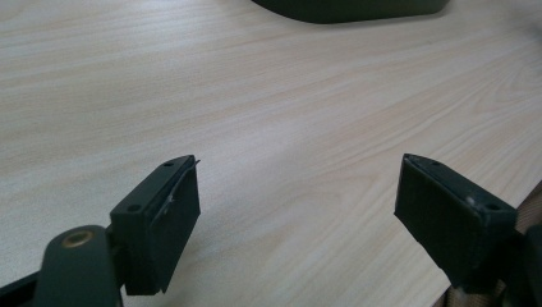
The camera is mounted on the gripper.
In this photo, of the spot at x=70, y=87 and the spot at x=364, y=152, the more distant one is the spot at x=364, y=152.
From where the picture was taken, the spot at x=412, y=18 is about 280 mm away.
The distance from the camera to the spot at x=225, y=82 comes out to 169 mm.
Measured in 3D, the distance from the spot at x=70, y=87 to the spot at x=412, y=18 is 302 mm.
Straight-line distance, the spot at x=289, y=78 to the spot at x=225, y=82: 45 mm.
Of the spot at x=289, y=78 and the spot at x=329, y=212, the camera is farther from the spot at x=289, y=78.
The spot at x=334, y=97 lies at roughly 191 mm from the camera.
The segment joining the spot at x=334, y=97 and the spot at x=329, y=212 has a length of 83 mm.
